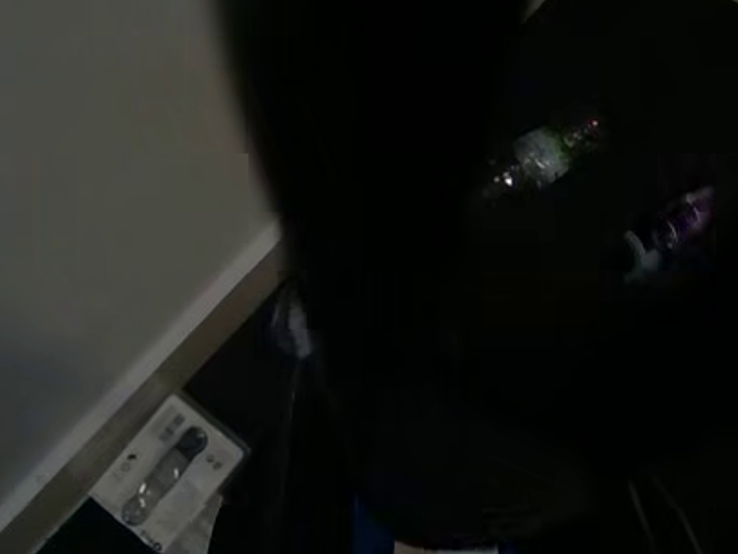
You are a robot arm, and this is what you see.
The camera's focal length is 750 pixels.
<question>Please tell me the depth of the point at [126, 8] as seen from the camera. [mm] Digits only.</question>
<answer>402</answer>
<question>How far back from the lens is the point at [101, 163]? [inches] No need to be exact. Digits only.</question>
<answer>18</answer>
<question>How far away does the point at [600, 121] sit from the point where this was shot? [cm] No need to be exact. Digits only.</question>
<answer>83</answer>
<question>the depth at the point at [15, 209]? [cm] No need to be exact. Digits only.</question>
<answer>43</answer>
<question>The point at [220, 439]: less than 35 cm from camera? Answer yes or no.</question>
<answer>no</answer>
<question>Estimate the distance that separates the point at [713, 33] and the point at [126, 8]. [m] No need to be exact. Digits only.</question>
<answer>0.78</answer>
